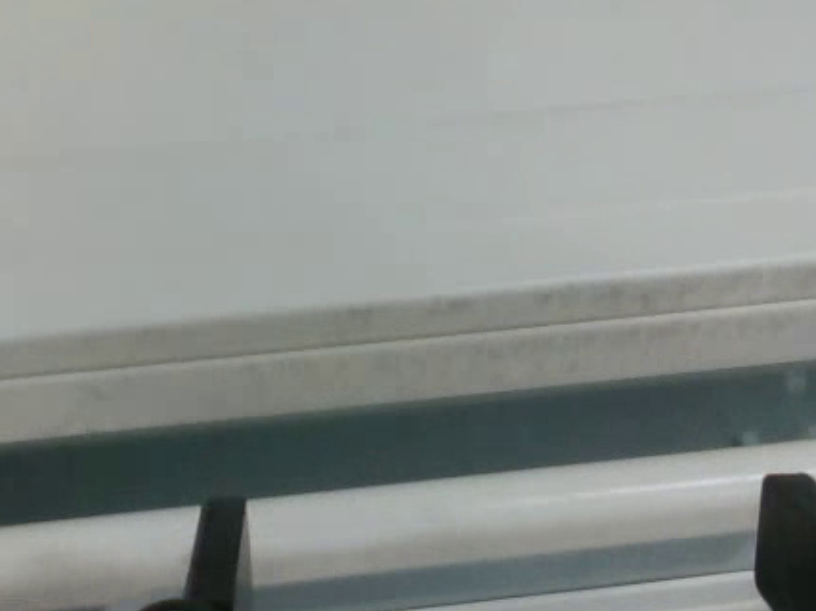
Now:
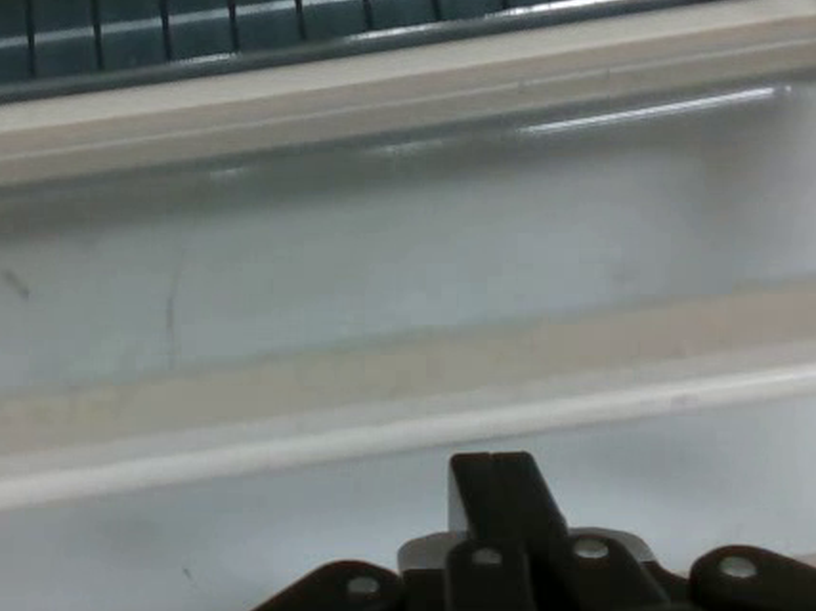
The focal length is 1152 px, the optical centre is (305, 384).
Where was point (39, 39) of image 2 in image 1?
hidden
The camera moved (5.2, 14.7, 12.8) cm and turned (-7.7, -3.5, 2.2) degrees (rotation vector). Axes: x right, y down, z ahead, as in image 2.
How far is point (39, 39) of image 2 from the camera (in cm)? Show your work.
In image 1: hidden, so can't triangulate
Depth: about 44.3 cm
